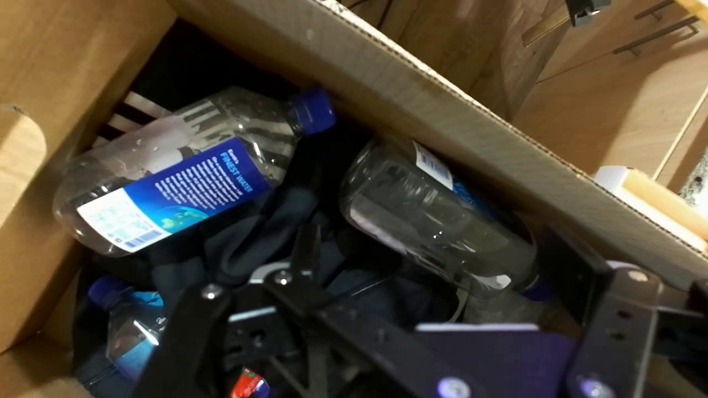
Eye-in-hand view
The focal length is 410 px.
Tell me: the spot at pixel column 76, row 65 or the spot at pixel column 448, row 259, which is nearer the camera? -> The spot at pixel column 76, row 65.
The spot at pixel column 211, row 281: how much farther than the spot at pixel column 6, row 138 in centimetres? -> 15.0 centimetres.
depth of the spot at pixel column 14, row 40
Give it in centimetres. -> 16.8 centimetres.
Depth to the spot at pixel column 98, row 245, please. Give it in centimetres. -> 25.3 centimetres.
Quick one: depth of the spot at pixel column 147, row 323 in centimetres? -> 33.7 centimetres.
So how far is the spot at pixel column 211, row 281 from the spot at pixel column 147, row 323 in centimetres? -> 7.5 centimetres.
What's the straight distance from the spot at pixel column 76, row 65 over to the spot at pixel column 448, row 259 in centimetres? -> 23.8 centimetres.
